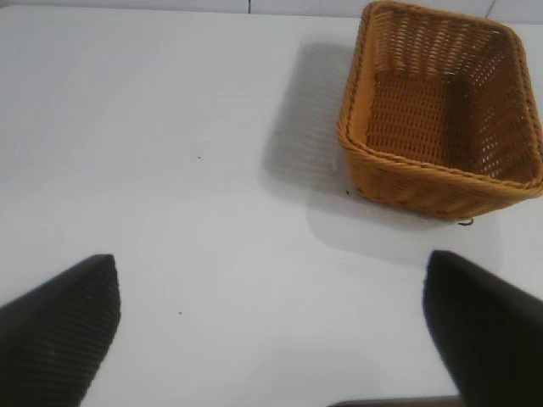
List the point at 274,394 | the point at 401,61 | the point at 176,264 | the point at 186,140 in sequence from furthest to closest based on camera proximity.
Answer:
the point at 401,61 → the point at 186,140 → the point at 176,264 → the point at 274,394

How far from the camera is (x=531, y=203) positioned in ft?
1.607

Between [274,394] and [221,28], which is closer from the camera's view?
[274,394]

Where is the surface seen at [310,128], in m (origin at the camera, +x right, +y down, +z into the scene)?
(0.042, -0.078, 0.534)

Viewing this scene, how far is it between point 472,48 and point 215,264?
0.421 metres

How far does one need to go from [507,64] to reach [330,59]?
0.226 m

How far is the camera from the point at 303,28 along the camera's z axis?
667 millimetres

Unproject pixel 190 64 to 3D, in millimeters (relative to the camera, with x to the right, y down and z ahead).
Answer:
(-116, -173, 591)

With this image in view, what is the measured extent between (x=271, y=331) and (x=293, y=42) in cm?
43.1

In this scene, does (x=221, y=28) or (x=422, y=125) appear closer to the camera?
(x=422, y=125)

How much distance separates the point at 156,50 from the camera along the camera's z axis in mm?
603

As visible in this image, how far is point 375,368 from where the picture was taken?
0.365 m

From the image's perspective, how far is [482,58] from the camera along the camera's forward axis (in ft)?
1.824

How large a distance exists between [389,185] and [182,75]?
315mm

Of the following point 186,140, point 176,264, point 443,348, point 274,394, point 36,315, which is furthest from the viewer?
point 186,140

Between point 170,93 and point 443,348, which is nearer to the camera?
point 443,348

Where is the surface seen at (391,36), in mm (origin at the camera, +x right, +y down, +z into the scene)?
(148, -200, 567)

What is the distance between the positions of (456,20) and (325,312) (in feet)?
1.292

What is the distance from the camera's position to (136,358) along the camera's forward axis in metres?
0.352

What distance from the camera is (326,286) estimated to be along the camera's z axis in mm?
406

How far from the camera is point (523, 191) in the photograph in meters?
0.371

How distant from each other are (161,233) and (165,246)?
0.015 m

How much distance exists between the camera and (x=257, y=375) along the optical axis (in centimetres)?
35.2
